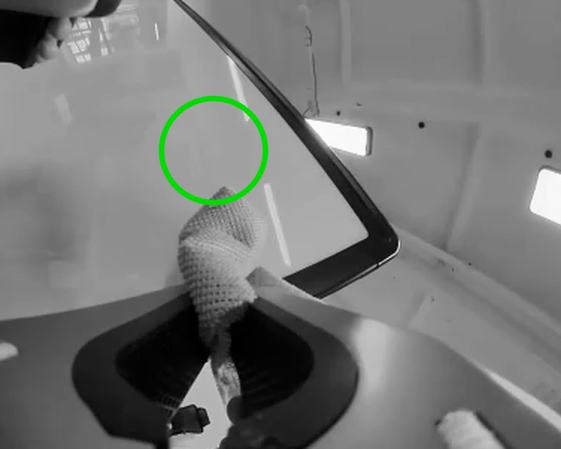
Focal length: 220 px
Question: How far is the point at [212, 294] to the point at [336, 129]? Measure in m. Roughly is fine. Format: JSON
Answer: {"answer_m": 1.74}

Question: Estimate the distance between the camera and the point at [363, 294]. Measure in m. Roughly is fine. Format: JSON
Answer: {"answer_m": 2.92}

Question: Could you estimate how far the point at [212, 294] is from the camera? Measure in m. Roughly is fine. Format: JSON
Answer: {"answer_m": 0.09}

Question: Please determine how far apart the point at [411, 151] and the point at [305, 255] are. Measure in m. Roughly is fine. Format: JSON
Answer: {"answer_m": 2.35}

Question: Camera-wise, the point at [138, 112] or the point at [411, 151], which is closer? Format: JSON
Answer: {"answer": "point at [138, 112]"}

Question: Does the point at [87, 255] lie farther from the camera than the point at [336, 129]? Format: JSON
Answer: {"answer": false}

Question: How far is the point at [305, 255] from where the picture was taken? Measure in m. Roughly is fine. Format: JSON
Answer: {"answer_m": 0.14}

